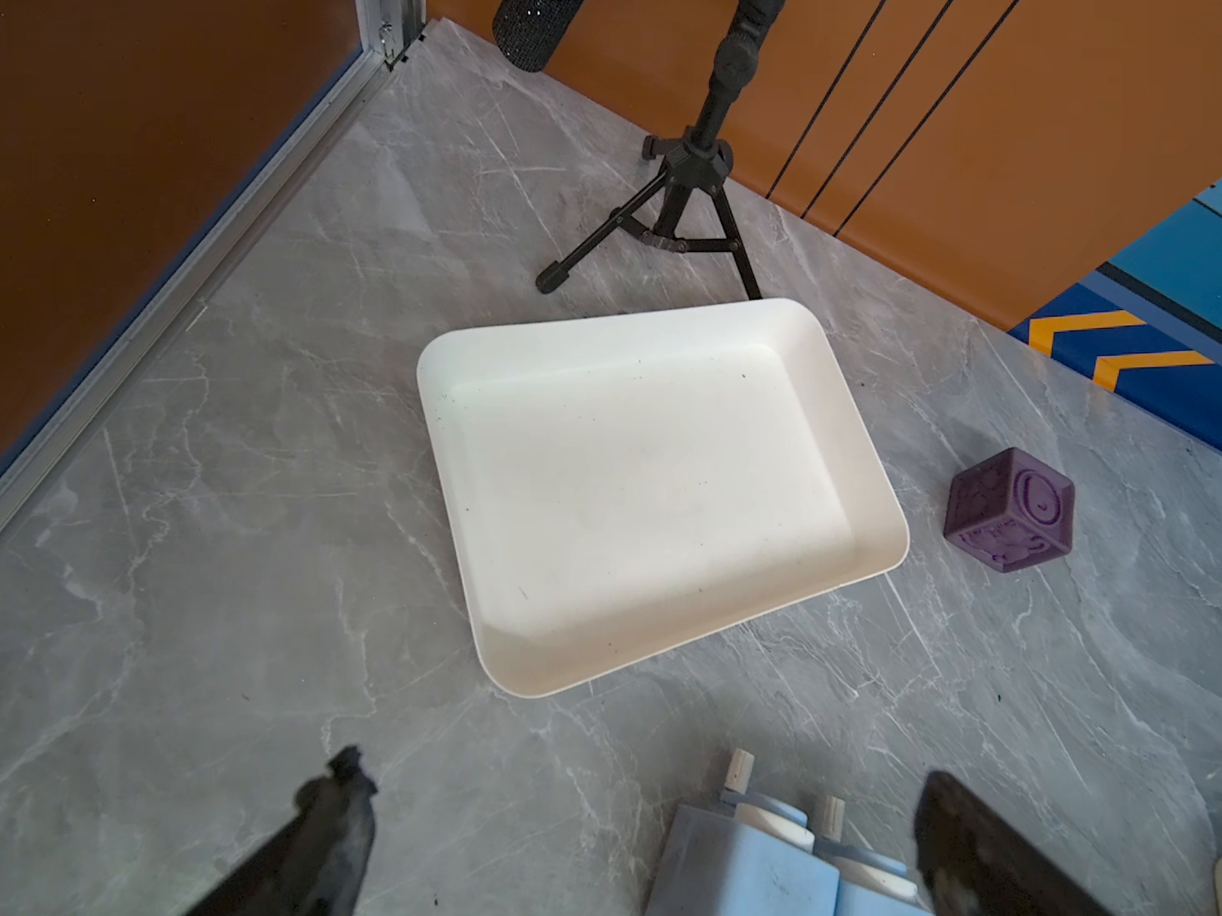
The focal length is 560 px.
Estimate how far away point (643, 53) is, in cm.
44.4
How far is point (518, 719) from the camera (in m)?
0.290
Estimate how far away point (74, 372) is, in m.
0.317
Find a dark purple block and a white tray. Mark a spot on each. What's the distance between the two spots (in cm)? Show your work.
Dark purple block: pixel (1010, 509), depth ≈ 37.9 cm
White tray: pixel (670, 492), depth ≈ 36.1 cm
Gap in the image plane ≈ 23.1 cm
Depth gap = 37.9 − 36.1 = 1.8 cm
Straight-line distance = √(gap in the image plane² + depth gap²) = √(23.1² + 1.8²) = 23.2 cm
